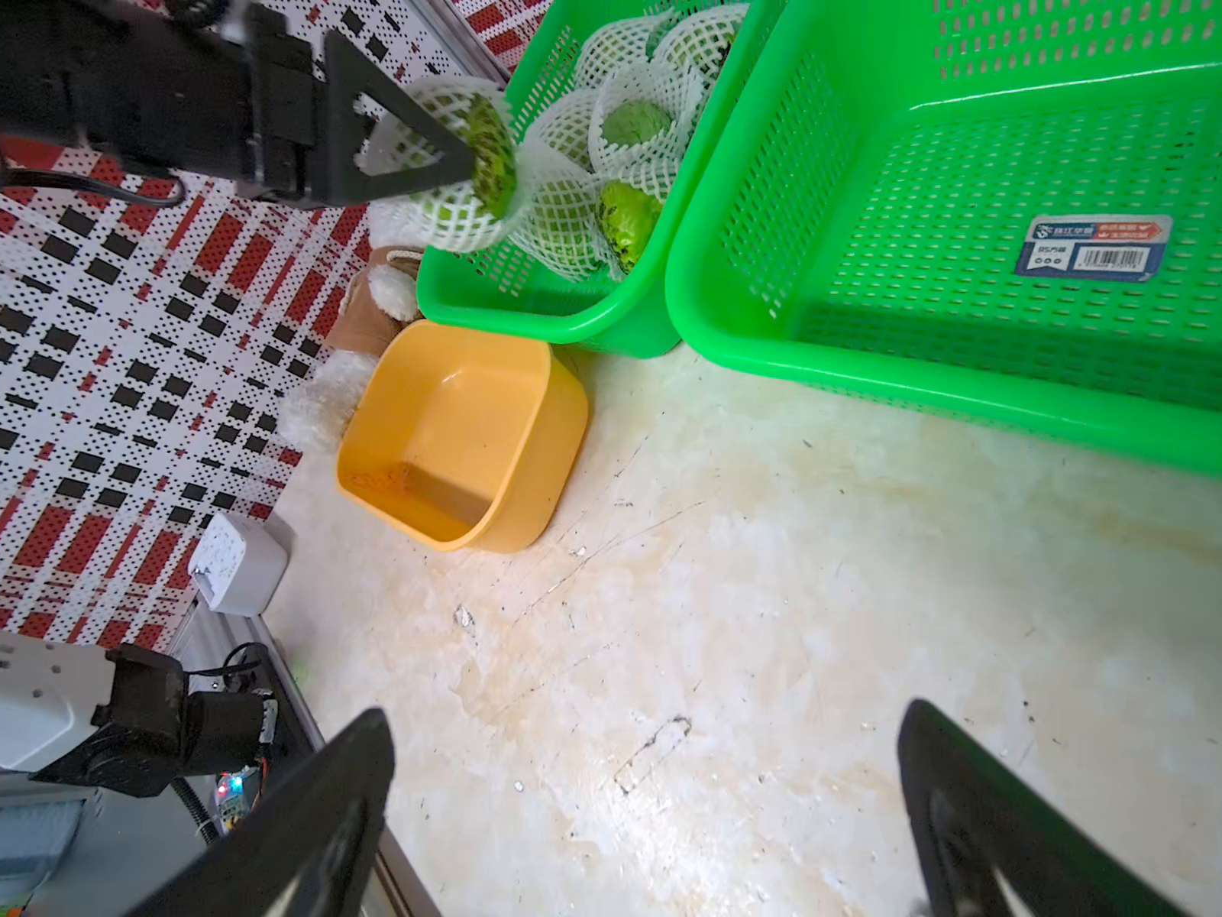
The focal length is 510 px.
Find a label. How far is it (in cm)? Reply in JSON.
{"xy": [1110, 246], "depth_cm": 25.0}
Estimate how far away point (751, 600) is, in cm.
29.0
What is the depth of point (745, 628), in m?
0.286
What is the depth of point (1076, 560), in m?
0.221
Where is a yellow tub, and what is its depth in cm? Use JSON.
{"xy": [463, 437], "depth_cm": 48.4}
